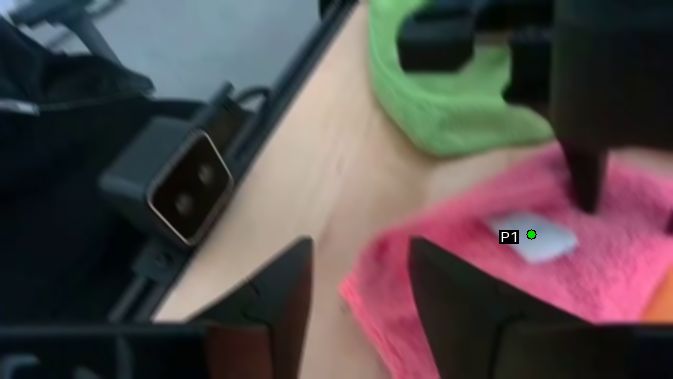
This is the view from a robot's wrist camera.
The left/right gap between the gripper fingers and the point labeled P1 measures 0.078 m to the right.
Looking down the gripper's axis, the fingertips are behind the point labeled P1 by 0.040 m.
